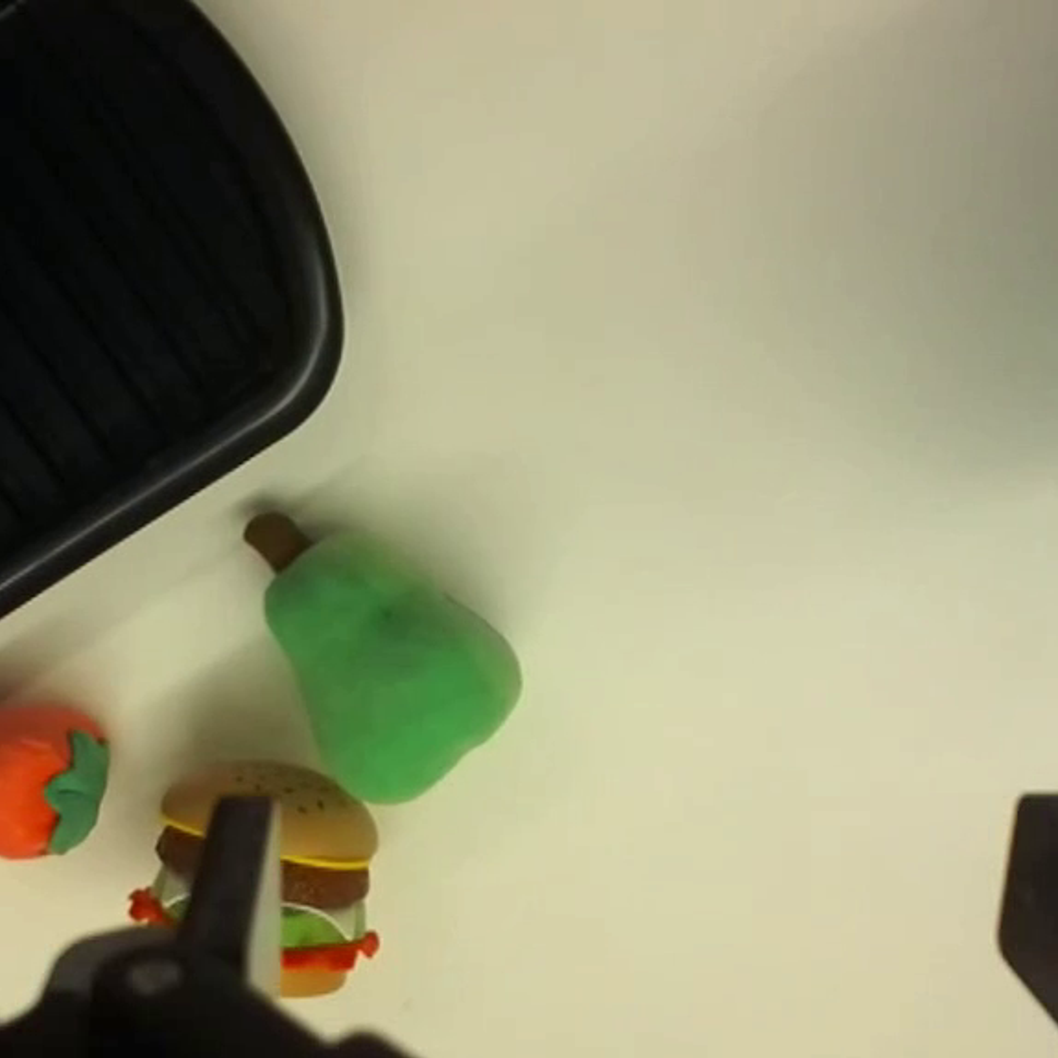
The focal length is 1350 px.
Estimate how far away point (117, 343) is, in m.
0.41
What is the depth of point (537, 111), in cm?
38.1
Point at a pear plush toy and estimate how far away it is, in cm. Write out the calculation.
Position in the image: (406, 666)
Edges: (351, 534), (444, 775)
Apparent size = √((444 − 351)² + (775 − 534)²) = 258 px
Physical size ≈ 7.5 cm
Depth = focal length × physical size / apparent size = 1350 × 7.5 / 258 = 39.2 cm
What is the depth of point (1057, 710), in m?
0.45
